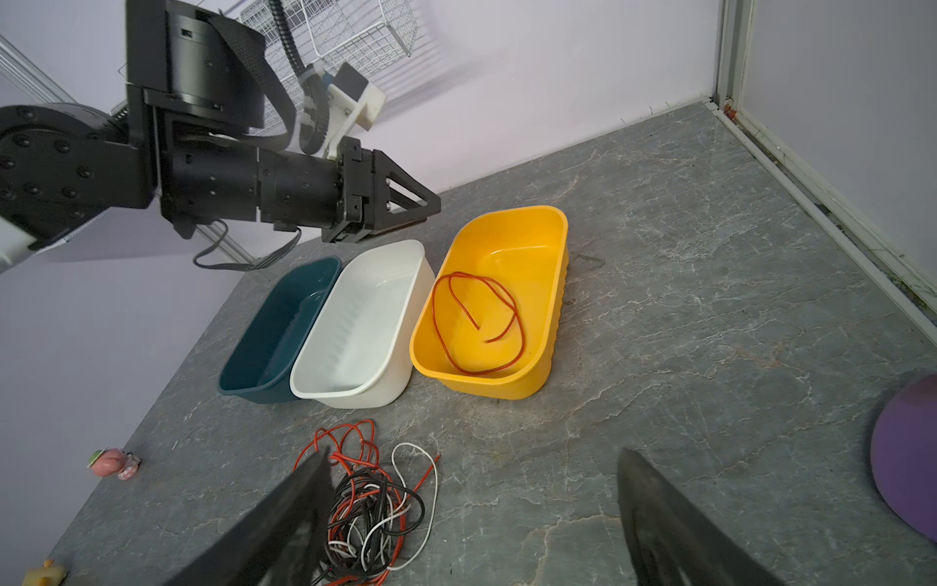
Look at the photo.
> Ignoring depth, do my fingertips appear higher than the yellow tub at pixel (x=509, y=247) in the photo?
No.
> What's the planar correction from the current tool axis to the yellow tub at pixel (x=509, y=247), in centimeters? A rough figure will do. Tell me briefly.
You'd move 6 cm right and 9 cm down.
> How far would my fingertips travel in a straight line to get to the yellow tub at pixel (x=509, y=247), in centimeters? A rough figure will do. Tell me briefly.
42 cm away.
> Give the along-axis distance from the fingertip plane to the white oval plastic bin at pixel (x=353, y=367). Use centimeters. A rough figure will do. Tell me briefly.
Approximately 32 cm.
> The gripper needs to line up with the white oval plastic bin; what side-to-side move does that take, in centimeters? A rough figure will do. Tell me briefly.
Close to 18 cm left.
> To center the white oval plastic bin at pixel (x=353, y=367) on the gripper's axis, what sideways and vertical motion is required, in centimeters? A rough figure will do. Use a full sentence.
It's 18 cm left and 24 cm down in the gripper's frame.
